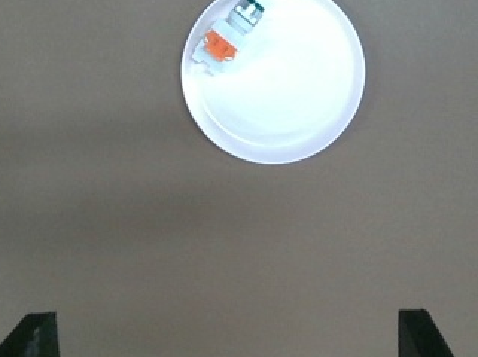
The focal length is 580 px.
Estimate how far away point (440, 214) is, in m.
0.613
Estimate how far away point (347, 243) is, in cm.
61.5
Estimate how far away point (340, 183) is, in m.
0.608
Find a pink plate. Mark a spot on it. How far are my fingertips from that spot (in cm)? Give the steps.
Where the fingertips would meet: pixel (228, 322), depth: about 16.4 cm
Pink plate: pixel (307, 112), depth: about 59.5 cm
Ahead = object depth - fingertip depth = 59.5 - 16.4 = 43.1 cm
Right of the fingertips: about 5.3 cm
Down from the fingertips: about -6.0 cm
Distance = sqrt(ahead^2 + right^2 + down^2) = sqrt(43.1^2 + 5.3^2 + (-6.0)^2) = 43.8 cm
